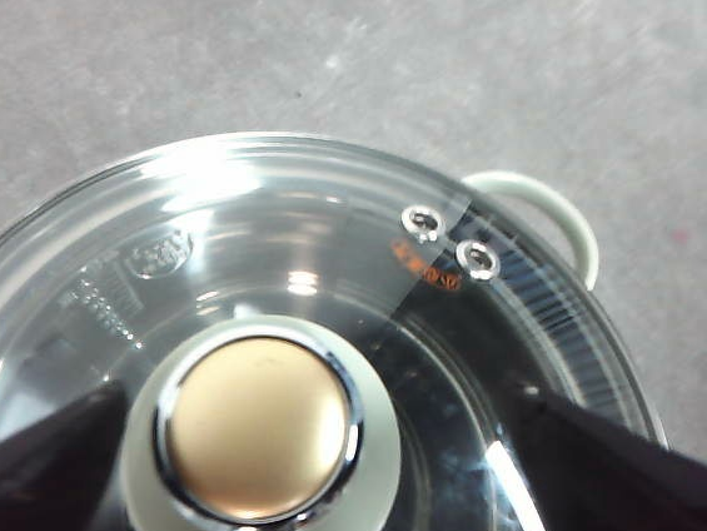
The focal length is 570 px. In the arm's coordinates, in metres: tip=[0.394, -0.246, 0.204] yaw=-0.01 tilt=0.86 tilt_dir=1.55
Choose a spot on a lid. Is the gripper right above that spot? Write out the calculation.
Lid: pixel (340, 378)
Spot straight below the gripper: (315, 394)
Gap right in the picture: about 0.006 m
Gap up in the picture: about 0.002 m
Picture right, in the arm's axes = (cos(yaw), sin(yaw)) = (cos(-0.01), sin(-0.01)) = (1.000, -0.010)
Picture up, in the arm's axes = (-sin(yaw), cos(yaw)) = (0.010, 1.000)
Move = gap right * picture right + gap up * picture up = 0.006 * (1.000, -0.010) + 0.002 * (0.010, 1.000) = (0.006, 0.002) m
Goal = tip + move = (0.394, -0.246) + (0.006, 0.002) = (0.400, -0.244) m
Distance to move = sqrt(0.006^2 + 0.002^2) = 0.006 m
Lined up (within 0.02 m)? 0.006 < 0.02, so yes
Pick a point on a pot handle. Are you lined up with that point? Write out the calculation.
Pot handle: pixel (519, 185)
Spot straight below the gripper: (315, 394)
Gap right in the picture: about 0.088 m
Gap up in the picture: about 0.110 m
Picture right, in the arm's axes = (cos(yaw), sin(yaw)) = (cos(-0.01), sin(-0.01)) = (1.000, -0.010)
Picture up, in the arm's axes = (-sin(yaw), cos(yaw)) = (0.010, 1.000)
Move = gap right * picture right + gap up * picture up = 0.088 * (1.000, -0.010) + 0.110 * (0.010, 1.000) = (0.089, 0.109) m
Goal = tip + move = (0.394, -0.246) + (0.089, 0.109) = (0.483, -0.137) m
Distance to move = sqrt(0.089^2 + 0.109^2) = 0.141 m
Lined up (within 0.02 m)? 0.141 >= 0.02, so no
